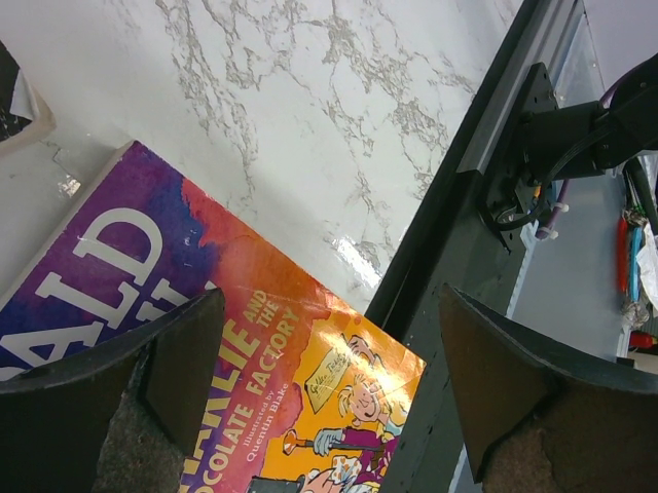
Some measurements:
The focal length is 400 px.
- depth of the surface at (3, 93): 9.4 cm
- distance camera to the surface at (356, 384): 20.1 cm
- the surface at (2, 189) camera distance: 12.1 cm
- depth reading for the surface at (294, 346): 17.4 cm
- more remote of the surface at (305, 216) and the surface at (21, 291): the surface at (305, 216)
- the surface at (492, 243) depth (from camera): 33.5 cm
